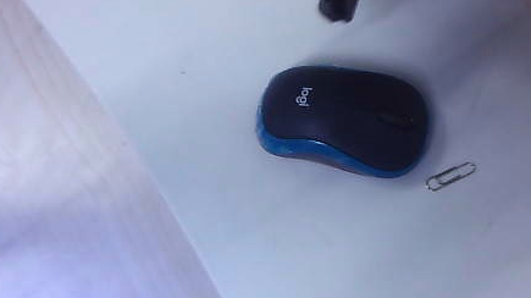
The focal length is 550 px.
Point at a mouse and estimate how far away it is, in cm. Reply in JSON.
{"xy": [357, 121], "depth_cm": 29.2}
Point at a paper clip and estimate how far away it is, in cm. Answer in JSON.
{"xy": [459, 172], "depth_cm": 30.8}
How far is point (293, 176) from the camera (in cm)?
32.2
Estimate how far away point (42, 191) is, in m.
0.41
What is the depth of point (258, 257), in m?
0.31
